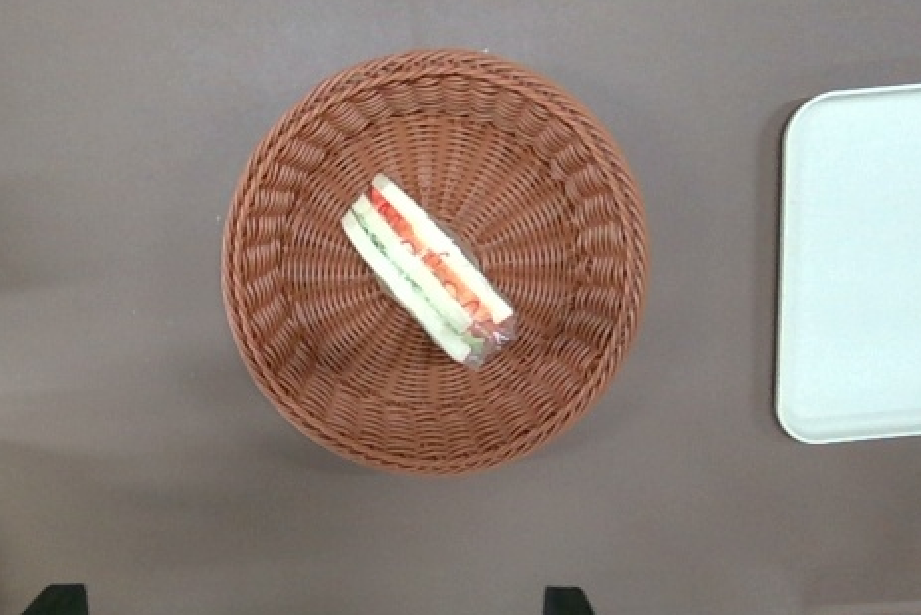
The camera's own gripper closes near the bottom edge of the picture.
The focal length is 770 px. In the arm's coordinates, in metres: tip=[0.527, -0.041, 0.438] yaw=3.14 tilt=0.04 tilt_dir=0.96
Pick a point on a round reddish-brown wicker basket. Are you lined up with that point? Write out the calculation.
Round reddish-brown wicker basket: at (295, 319)
Spot straight below the gripper: (372, 308)
Offset right in the picture: about -0.058 m
Offset up in the picture: about -0.007 m
Picture right, in the arm's axes = (cos(yaw), sin(yaw)) = (cos(3.14), sin(3.14)) = (-1.000, 0.002)
Picture up, in the arm's axes = (-sin(yaw), cos(yaw)) = (-0.002, -1.000)
Move = offset right * picture right + offset up * picture up = -0.058 * (-1.000, 0.002) + (-0.007) * (-0.002, -1.000) = (0.058, 0.007) m
Goal = tip + move = (0.527, -0.041) + (0.058, 0.007) = (0.585, -0.034) m
Length of the move = sqrt(0.058^2 + 0.007^2) = 0.058 m
Lined up (within 0.02 m)? 0.058 >= 0.02, so no
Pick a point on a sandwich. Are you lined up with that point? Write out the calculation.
Sandwich: at (426, 269)
Spot straight below the gripper: (372, 308)
Offset right in the picture: about 0.038 m
Offset up in the picture: about 0.036 m
Picture right, in the arm's axes = (cos(yaw), sin(yaw)) = (cos(3.14), sin(3.14)) = (-1.000, 0.002)
Picture up, in the arm's axes = (-sin(yaw), cos(yaw)) = (-0.002, -1.000)
Move = offset right * picture right + offset up * picture up = 0.038 * (-1.000, 0.002) + 0.036 * (-0.002, -1.000) = (-0.038, -0.036) m
Goal = tip + move = (0.527, -0.041) + (-0.038, -0.036) = (0.489, -0.077) m
Length of the move = sqrt((-0.038)^2 + (-0.036)^2) = 0.052 m
Lined up (within 0.02 m)? 0.052 >= 0.02, so no
